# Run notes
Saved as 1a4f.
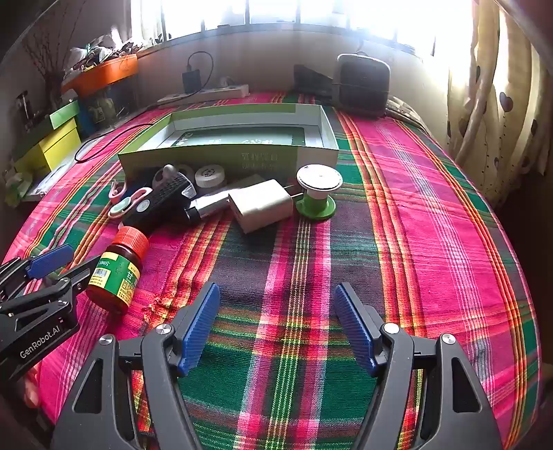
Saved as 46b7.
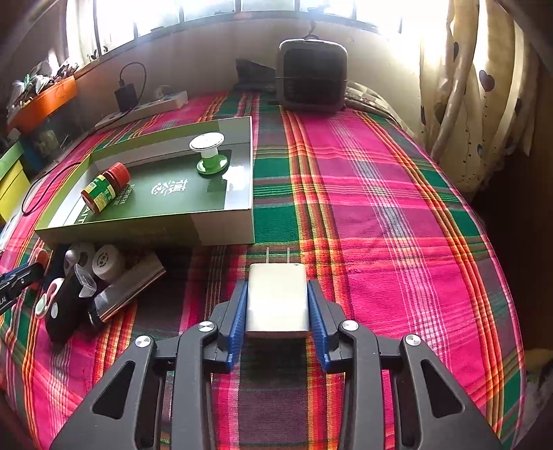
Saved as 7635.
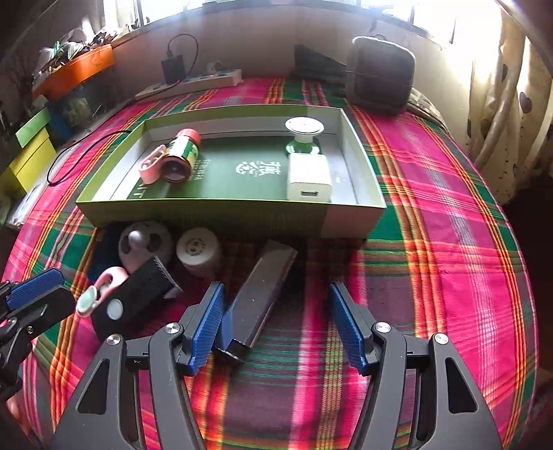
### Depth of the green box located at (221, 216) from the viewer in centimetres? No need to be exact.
13 cm

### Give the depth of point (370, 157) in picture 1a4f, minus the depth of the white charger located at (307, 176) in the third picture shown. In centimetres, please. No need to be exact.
9 cm

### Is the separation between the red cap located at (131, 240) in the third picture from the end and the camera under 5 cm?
No

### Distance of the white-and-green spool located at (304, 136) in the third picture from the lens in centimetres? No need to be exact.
18 cm

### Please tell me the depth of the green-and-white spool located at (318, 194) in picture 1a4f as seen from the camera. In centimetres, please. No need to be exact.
15 cm

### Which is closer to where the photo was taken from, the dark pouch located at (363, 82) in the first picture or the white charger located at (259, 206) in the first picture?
The white charger

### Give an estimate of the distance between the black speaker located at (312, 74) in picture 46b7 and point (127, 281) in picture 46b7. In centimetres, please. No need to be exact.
36 cm

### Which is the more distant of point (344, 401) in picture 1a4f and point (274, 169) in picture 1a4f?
Point (274, 169) in picture 1a4f

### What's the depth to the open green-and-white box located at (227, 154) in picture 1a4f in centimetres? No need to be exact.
18 cm

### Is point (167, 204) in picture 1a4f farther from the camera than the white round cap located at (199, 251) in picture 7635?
Yes

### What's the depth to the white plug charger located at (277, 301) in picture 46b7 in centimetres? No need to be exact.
11 cm

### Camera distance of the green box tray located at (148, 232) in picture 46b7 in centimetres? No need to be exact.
13 cm

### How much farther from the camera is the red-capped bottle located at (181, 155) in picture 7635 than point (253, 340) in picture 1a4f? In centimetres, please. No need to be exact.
5 cm

